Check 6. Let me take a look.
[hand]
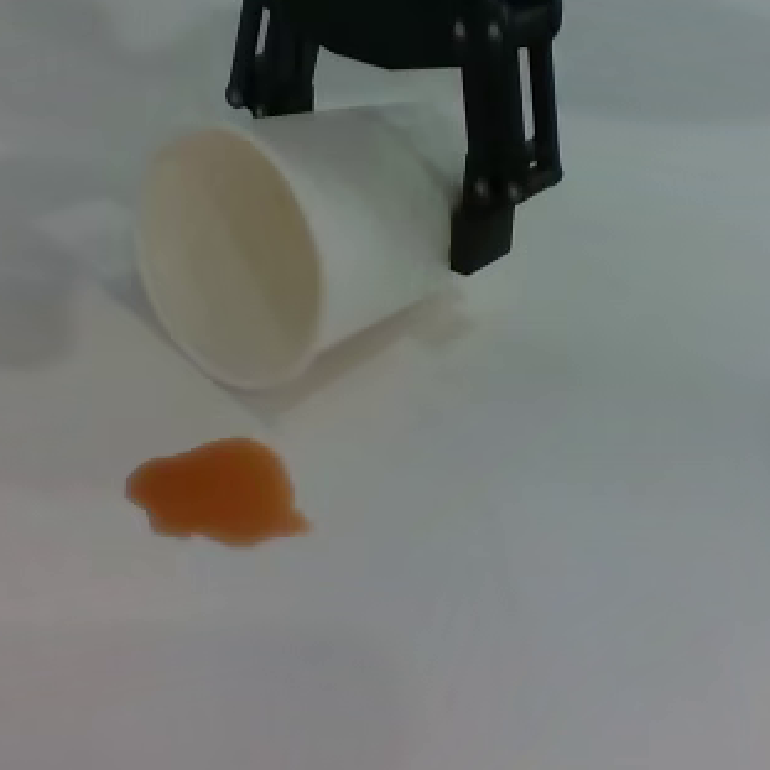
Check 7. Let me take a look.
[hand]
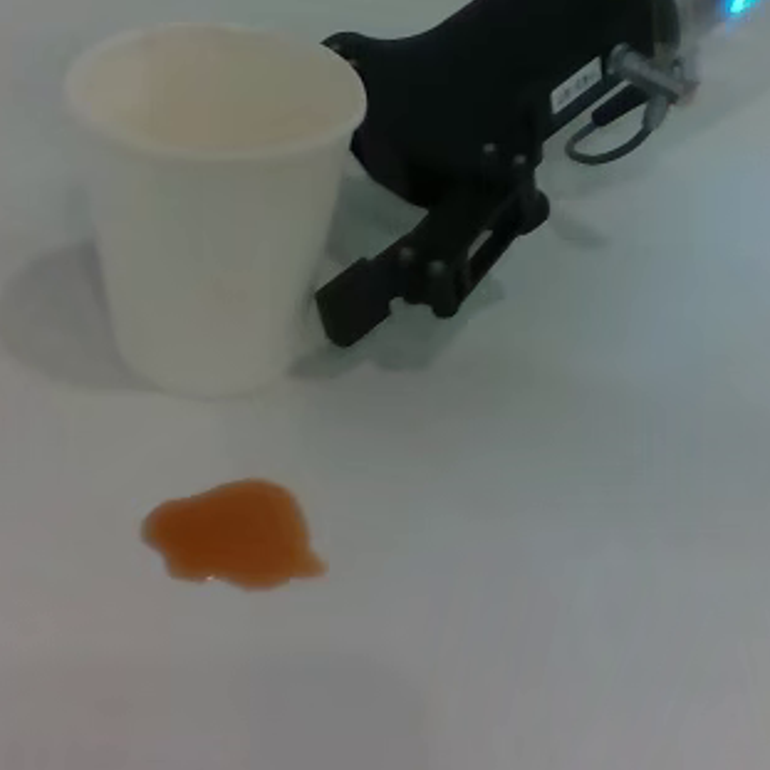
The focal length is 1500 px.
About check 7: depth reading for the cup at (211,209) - 14.6 inches.
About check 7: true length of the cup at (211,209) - 3.9 inches.
